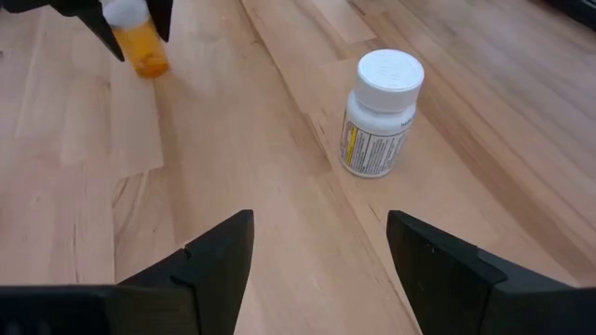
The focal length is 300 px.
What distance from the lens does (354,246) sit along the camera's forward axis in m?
0.225

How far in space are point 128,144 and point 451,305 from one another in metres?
0.297

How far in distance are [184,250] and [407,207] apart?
0.204m

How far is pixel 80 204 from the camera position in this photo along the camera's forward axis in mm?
250

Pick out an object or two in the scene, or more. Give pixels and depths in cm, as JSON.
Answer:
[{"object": "white bottle", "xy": [380, 113], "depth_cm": 20.3}]

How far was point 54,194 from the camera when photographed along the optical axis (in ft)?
0.841

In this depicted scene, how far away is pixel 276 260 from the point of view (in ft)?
0.722

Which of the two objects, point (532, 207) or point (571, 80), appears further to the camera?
point (571, 80)

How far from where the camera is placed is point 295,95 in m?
0.318

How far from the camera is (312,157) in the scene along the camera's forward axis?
0.890 feet

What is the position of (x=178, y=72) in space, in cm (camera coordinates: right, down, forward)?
(-13.5, -11.3, 34.5)

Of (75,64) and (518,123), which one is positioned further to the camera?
(75,64)

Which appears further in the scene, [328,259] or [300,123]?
[300,123]

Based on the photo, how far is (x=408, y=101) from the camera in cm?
19.5

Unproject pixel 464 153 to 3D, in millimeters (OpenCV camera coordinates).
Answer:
(151, -16, 271)

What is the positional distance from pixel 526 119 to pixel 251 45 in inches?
12.12

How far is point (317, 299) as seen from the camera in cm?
20.4

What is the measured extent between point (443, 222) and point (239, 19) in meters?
0.355
